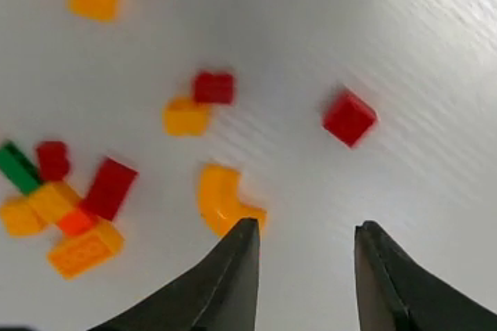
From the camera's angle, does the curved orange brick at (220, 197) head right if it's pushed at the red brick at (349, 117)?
Yes
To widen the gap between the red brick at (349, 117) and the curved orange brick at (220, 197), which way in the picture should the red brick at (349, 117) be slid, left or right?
Right
